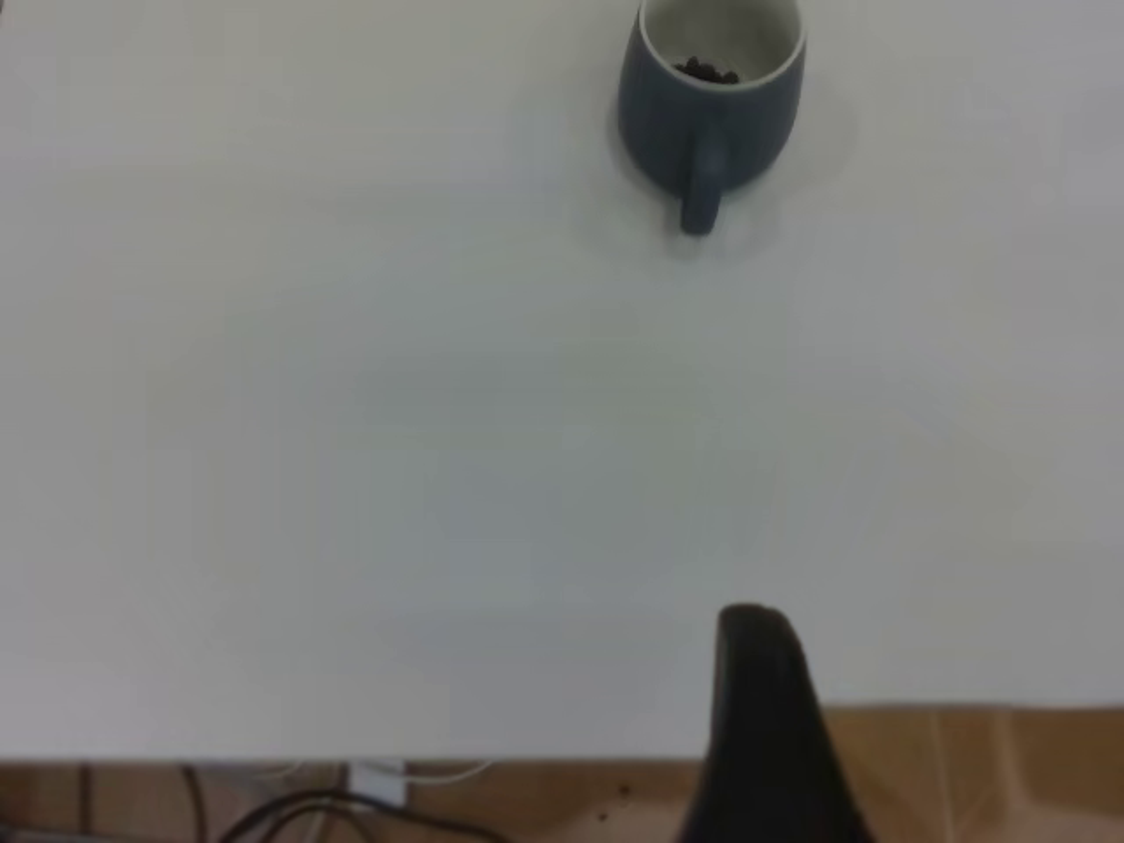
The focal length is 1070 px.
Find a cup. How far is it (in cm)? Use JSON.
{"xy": [699, 136], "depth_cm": 49.2}
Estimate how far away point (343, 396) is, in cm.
50.1
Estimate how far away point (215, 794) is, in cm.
121.4
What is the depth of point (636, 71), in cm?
49.9
